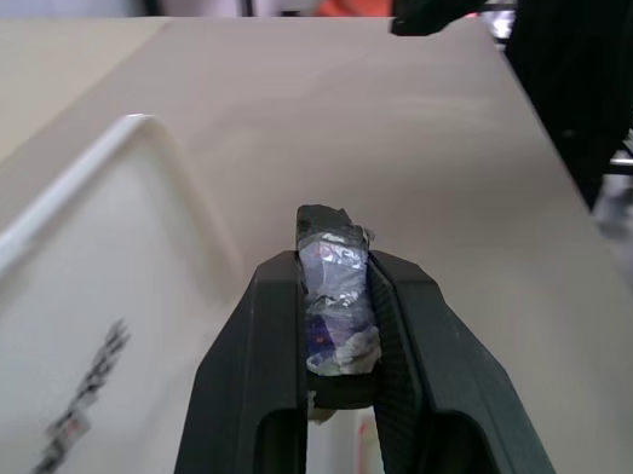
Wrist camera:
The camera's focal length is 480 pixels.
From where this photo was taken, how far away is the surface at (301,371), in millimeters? approx. 63mm
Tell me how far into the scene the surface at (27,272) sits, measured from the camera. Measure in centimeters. approx. 10.8cm
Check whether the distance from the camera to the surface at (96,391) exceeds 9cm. yes
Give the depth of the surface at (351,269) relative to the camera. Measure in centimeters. approx. 9.0cm
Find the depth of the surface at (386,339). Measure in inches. approx. 3.0in
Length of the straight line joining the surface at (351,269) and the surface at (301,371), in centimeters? approx. 3.1cm
